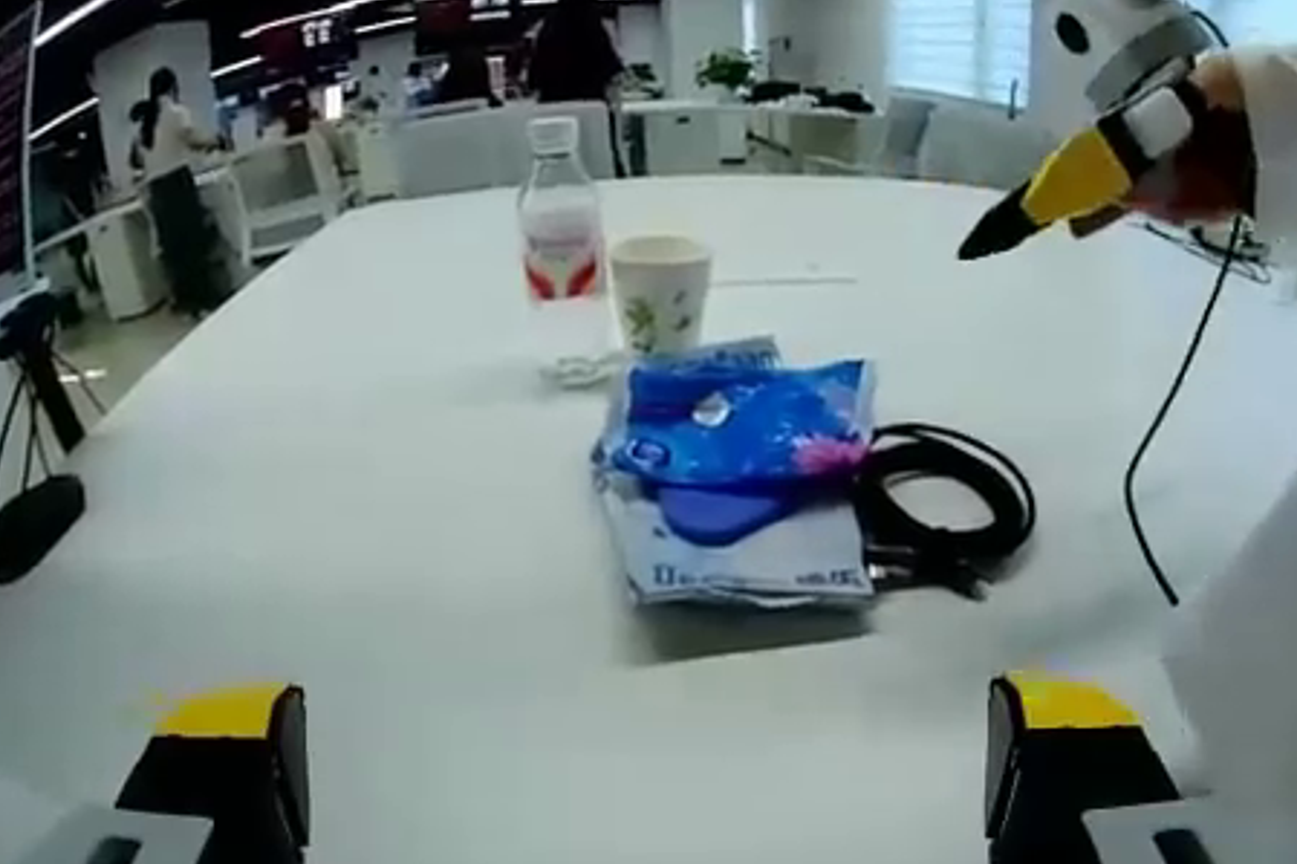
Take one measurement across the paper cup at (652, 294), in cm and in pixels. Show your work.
Actual span ≈ 6.0 cm
Opposite edges: (616, 294), (706, 294)
Span in pixels = 706 - 616 = 90 px
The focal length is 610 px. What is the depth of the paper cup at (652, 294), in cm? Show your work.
Depth = focal length × actual span / span in pixels = 610 × 6.0 / 90 = 40.7 cm
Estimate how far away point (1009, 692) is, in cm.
8.6
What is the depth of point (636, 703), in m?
0.212
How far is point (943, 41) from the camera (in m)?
3.071
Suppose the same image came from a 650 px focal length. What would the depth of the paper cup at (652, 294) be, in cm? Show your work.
Depth = focal length × actual span / span in pixels = 650 × 6.0 / 90 = 43.3 cm
